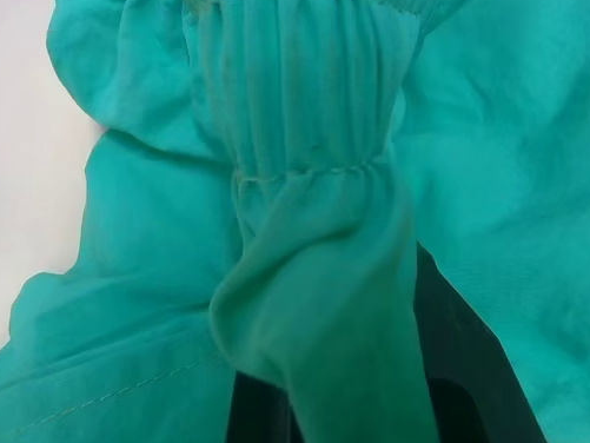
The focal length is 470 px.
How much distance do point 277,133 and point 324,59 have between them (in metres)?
0.01

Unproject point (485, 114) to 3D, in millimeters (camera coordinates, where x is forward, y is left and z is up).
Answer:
(109, -46, 26)

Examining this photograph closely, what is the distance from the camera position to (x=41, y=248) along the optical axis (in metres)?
0.17

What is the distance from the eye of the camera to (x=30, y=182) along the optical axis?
18.3 cm

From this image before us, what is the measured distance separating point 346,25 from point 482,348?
0.05 m

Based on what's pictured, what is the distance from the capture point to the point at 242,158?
66mm

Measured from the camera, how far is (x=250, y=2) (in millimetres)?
59

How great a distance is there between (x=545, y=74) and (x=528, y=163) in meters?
0.02

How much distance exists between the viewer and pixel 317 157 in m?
0.06

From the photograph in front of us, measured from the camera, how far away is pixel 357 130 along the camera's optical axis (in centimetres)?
6.2

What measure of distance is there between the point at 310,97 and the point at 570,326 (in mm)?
89

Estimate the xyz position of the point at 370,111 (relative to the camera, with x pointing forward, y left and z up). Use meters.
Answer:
(0.063, -0.010, 0.015)

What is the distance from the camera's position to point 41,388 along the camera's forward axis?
0.396 feet

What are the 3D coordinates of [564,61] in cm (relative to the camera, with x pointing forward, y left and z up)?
(10.6, -6.5, 3.8)

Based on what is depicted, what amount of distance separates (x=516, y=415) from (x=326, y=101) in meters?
0.05

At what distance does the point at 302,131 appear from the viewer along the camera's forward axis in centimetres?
6.1

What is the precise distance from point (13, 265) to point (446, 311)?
166 mm

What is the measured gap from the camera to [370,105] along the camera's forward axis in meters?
0.06
